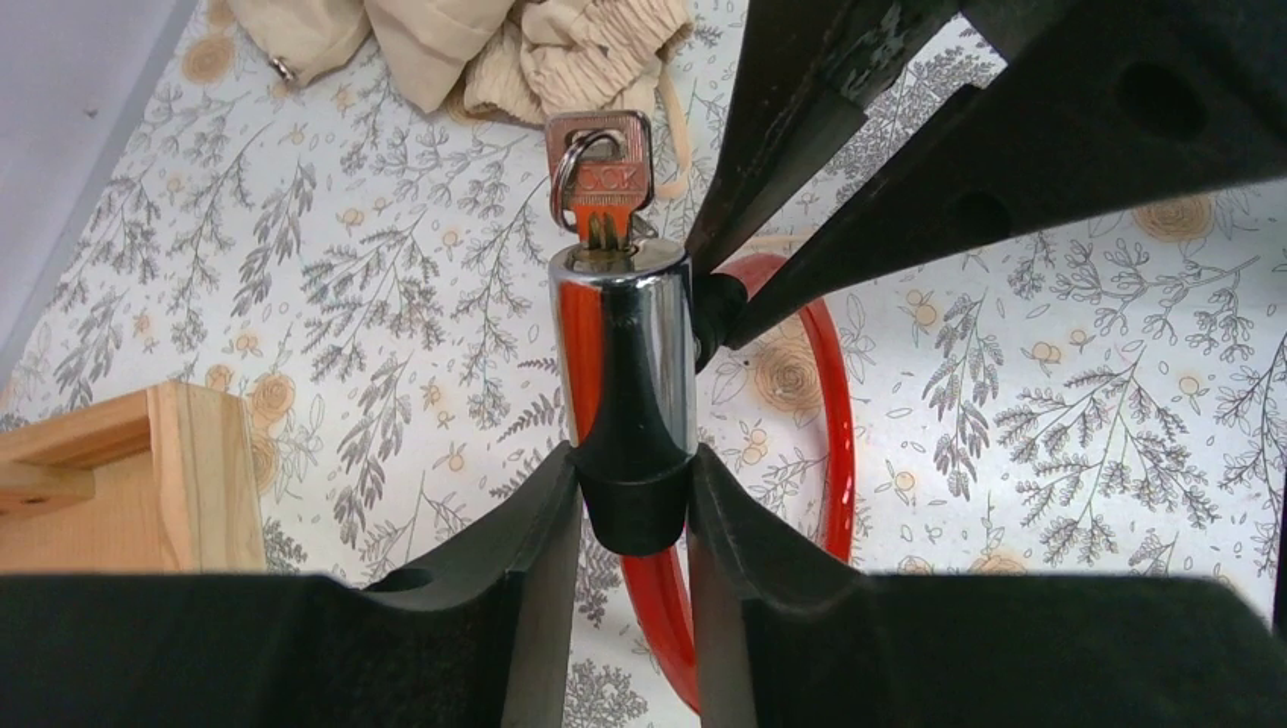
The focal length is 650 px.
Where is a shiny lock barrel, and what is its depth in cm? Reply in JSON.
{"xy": [618, 288], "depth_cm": 10.8}
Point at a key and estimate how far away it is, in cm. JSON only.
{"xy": [597, 140], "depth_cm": 11.1}
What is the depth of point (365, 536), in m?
0.354
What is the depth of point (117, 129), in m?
0.444
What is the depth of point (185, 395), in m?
0.337
